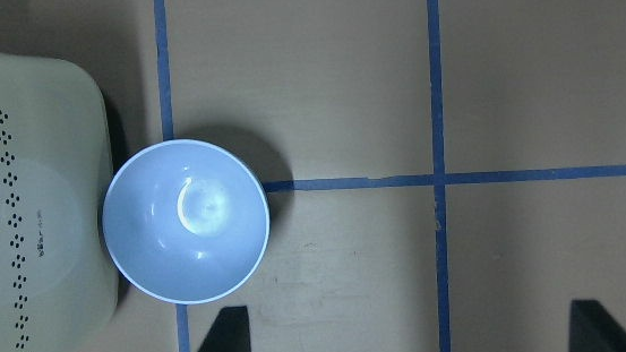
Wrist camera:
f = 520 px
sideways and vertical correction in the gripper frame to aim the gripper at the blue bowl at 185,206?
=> To center the blue bowl at 185,206 on the tool axis, the gripper moves 17.7 cm left and 5.0 cm down.
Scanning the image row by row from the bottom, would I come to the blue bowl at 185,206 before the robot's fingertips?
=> No.
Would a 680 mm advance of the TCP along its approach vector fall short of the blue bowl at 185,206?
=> No
